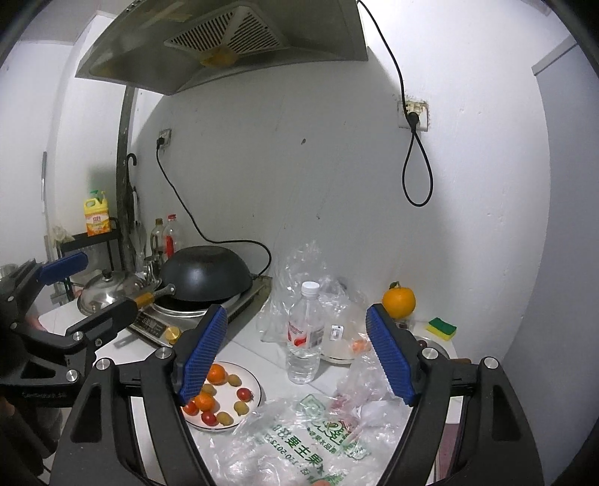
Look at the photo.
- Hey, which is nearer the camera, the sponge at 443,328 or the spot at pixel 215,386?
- Looks like the spot at pixel 215,386.
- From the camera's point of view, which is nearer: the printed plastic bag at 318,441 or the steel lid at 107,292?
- The nearer one is the printed plastic bag.
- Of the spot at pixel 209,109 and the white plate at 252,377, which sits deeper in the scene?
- Probably the spot at pixel 209,109.
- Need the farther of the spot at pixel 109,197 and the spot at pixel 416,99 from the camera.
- The spot at pixel 109,197.
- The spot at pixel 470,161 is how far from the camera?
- Estimated at 50.0 cm.
